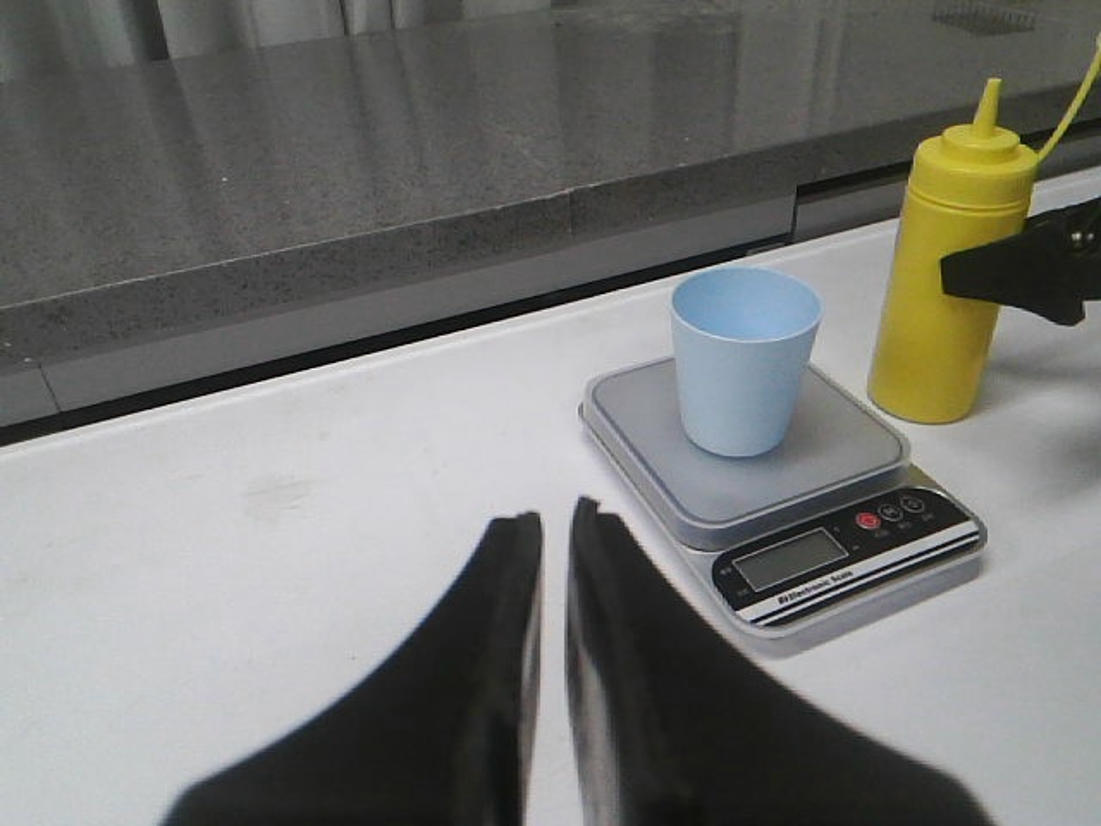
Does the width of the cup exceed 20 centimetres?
No
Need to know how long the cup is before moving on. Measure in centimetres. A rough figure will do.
around 10 centimetres
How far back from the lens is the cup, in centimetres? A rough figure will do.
Approximately 40 centimetres.
